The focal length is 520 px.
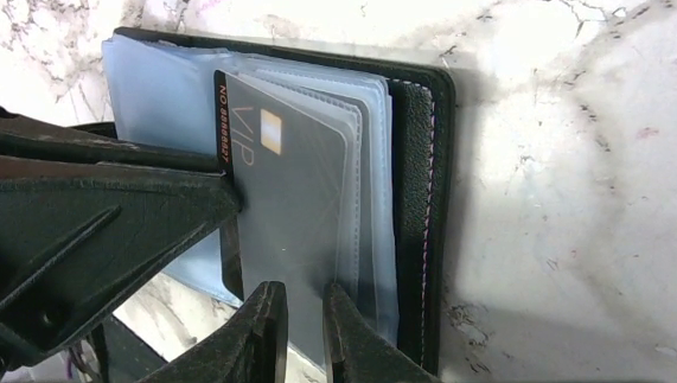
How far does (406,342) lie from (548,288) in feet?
0.138

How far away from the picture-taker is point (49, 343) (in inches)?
6.16

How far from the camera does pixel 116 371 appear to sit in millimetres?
370

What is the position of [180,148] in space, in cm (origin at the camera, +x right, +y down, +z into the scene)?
(-5.5, -1.5, 18.0)

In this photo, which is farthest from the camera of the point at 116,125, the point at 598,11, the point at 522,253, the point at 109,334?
the point at 109,334

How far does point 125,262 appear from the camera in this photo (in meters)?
0.159

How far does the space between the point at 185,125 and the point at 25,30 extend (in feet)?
0.626

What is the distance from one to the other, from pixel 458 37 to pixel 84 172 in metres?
0.108

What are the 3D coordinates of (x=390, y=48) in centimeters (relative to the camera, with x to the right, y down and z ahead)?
(1.2, -3.3, 12.2)

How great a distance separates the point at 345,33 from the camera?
0.130 meters

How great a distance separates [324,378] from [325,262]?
5.8cm

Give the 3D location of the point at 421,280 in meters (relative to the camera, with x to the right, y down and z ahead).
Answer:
(0.020, 0.022, 0.126)

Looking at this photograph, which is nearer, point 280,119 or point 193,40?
point 280,119

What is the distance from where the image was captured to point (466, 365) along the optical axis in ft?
0.429

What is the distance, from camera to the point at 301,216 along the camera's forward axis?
147mm

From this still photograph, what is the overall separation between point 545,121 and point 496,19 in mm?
22

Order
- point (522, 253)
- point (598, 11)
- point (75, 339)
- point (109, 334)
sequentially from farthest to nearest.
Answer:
point (109, 334)
point (75, 339)
point (522, 253)
point (598, 11)

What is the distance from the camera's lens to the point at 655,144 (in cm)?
8.9

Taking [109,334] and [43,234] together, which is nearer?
[43,234]

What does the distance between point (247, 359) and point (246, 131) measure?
0.080 m

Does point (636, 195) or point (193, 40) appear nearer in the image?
point (636, 195)

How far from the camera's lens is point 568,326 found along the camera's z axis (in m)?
0.108

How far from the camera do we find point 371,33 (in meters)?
0.124
